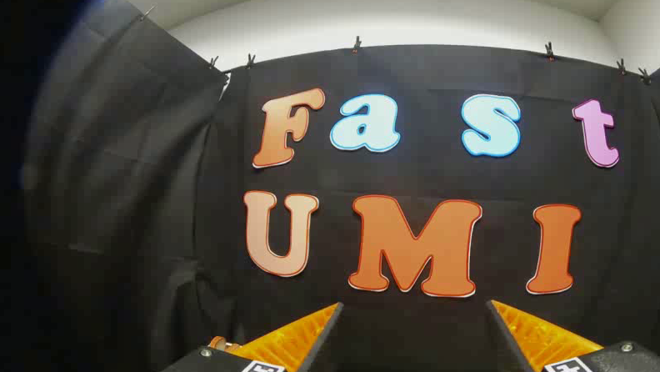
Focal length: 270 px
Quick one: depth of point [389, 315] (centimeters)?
About 67.5 centimeters.

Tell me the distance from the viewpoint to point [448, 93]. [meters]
Roughly 0.753 meters.

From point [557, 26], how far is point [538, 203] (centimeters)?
152.4 centimeters or so.

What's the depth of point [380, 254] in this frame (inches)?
Its depth is about 28.2 inches.

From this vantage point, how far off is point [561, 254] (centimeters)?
Around 51.9 centimeters.

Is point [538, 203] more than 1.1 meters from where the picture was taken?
No

